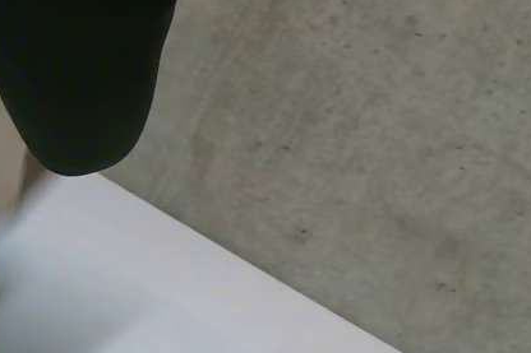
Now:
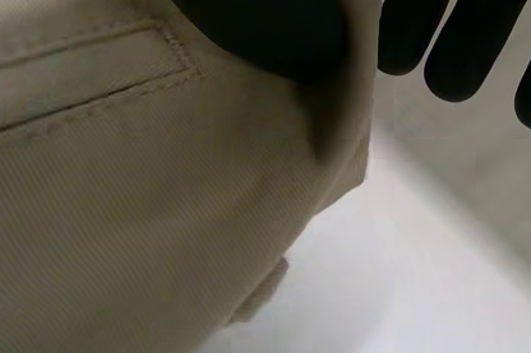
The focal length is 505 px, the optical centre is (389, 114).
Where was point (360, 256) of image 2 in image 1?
[184, 351]
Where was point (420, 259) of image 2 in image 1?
[247, 337]
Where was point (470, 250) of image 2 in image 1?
[300, 314]
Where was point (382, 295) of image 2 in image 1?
out of view
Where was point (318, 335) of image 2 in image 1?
out of view
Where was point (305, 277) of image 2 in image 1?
out of view
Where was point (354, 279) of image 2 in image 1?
out of view
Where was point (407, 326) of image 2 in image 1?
out of view
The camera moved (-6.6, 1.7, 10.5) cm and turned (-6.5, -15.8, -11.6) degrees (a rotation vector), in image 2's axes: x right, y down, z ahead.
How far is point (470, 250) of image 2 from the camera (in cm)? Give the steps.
In image 1: (300, 314)
Lens distortion: small
Corrected for the turn = (300, 314) rotated by (6.5, 15.8, 11.6) degrees = (409, 240)
Shift in x = 409 - 470 = -61 px
Pixels from centre = 409 - 389 = 20 px
Depth = (focal length * move right - pixels from centre * move ahead) / shift = (505 * (-6.6) - 20 * 10.5) / (-61) = (-3333 - 210) / (-61) = -3543 / (-61) = 58.1 cm
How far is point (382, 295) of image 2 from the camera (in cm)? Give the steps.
In image 1: out of view, so can't triangulate
Estimated depth ≈ 40.3 cm
